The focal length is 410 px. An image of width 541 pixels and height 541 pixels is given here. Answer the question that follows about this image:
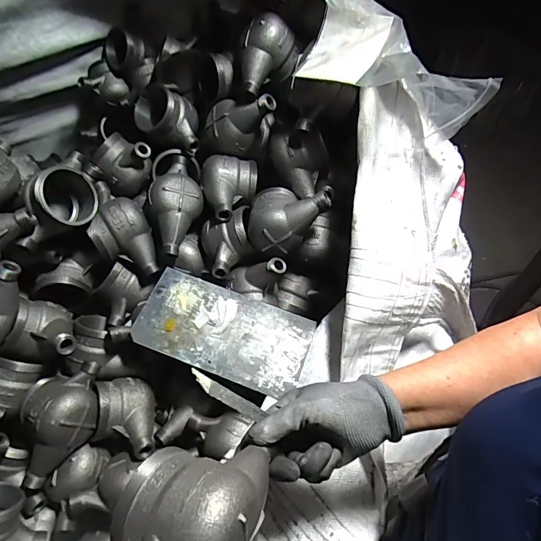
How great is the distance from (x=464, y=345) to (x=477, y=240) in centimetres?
116.1

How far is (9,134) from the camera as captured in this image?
34.50 inches

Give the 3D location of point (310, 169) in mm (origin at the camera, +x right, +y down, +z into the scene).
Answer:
(61, -153, 610)

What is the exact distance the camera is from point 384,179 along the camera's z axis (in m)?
0.524

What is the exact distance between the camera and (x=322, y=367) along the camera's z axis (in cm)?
56.2

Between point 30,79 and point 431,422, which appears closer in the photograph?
point 431,422

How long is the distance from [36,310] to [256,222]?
12.80 inches

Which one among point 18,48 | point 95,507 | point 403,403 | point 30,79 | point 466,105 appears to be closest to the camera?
point 403,403

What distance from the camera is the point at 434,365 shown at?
0.385m

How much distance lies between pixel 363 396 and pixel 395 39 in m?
0.405

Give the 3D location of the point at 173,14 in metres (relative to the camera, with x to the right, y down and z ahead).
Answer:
(-0.178, -0.470, 0.744)

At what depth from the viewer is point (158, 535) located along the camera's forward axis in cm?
26.2

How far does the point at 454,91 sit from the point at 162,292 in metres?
0.455

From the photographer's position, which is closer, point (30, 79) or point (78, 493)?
point (78, 493)

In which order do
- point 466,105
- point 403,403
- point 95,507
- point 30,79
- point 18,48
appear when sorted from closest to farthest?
point 403,403 < point 466,105 < point 95,507 < point 18,48 < point 30,79

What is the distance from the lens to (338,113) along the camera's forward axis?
1.802ft

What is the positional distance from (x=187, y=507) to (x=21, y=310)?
1.378ft

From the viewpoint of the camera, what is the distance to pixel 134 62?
2.509 ft

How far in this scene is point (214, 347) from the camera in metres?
0.567

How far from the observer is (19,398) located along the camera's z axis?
55.2 centimetres

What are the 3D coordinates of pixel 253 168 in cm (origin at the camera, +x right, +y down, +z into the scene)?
(-2.7, -16.2, 64.3)

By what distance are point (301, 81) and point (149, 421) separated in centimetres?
49.9
